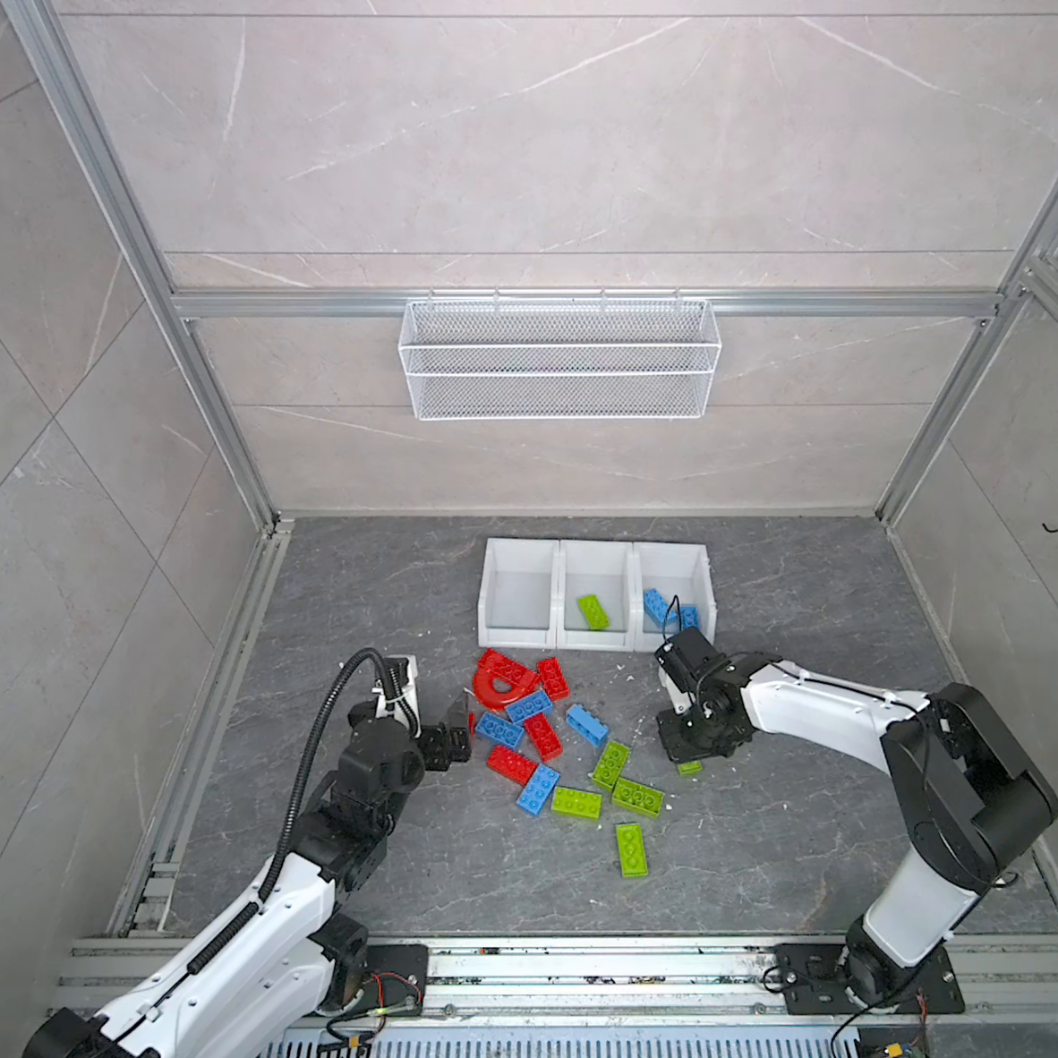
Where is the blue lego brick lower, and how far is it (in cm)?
(534, 793), 88.1 cm
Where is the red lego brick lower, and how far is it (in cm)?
(512, 764), 90.1 cm
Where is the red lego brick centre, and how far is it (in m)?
(537, 726), 0.936 m
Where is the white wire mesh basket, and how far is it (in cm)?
(655, 368), 89.7 cm
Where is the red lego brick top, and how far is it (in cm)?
(550, 670), 99.9 cm
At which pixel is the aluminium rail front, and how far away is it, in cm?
(1016, 982), 76.6 cm
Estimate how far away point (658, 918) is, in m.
0.80
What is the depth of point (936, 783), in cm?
47.5
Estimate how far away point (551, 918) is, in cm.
79.8
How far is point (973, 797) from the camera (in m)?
0.48
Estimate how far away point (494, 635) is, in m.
1.02
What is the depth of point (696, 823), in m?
0.87
